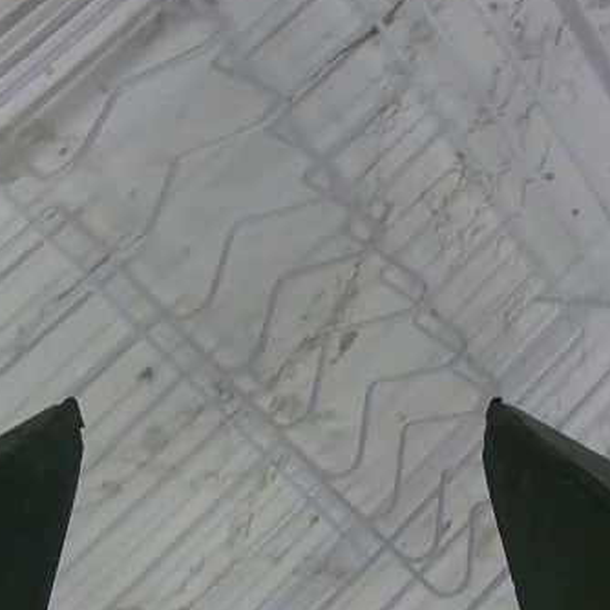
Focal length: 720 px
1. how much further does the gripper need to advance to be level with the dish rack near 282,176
19.1 centimeters.
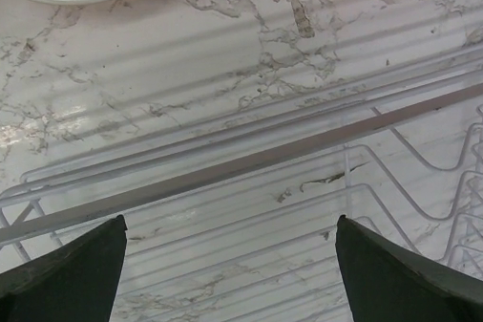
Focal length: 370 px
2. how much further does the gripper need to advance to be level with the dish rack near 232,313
3.6 centimeters.
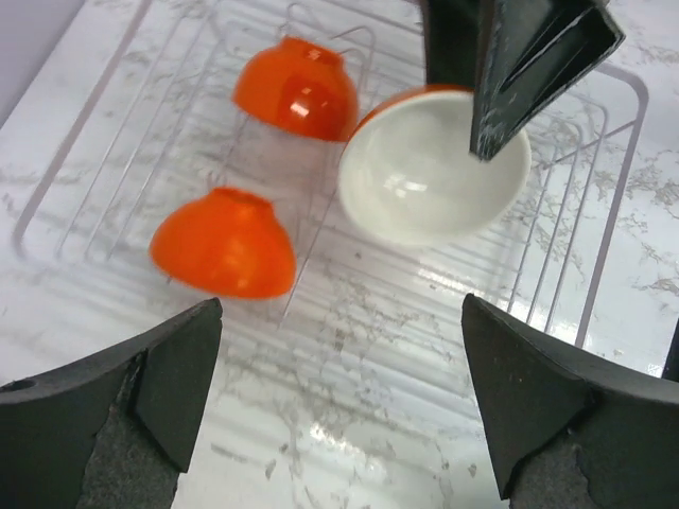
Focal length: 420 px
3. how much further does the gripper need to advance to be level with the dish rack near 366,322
12.3 centimeters.
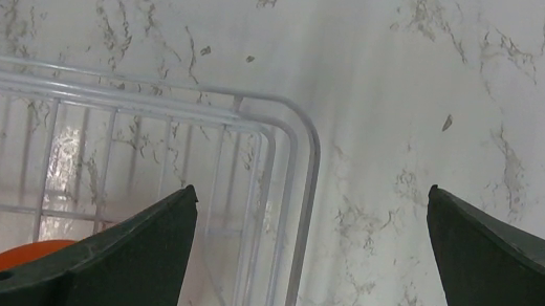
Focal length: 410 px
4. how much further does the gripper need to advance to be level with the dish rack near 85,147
7.6 centimeters.
